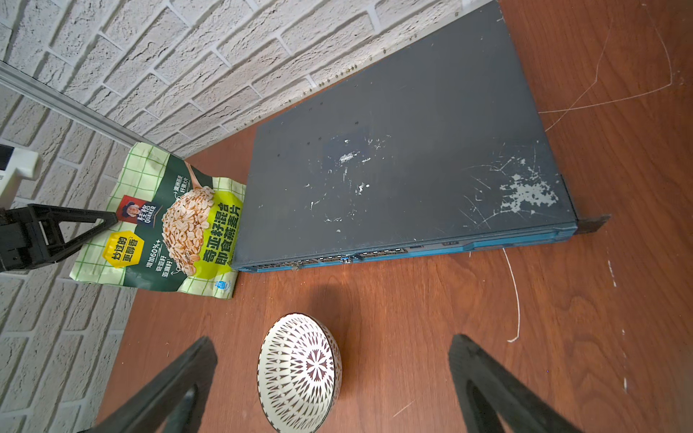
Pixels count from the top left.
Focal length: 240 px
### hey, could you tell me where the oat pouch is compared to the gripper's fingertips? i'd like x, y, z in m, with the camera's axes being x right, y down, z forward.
(-0.279, 0.005, 0.311)

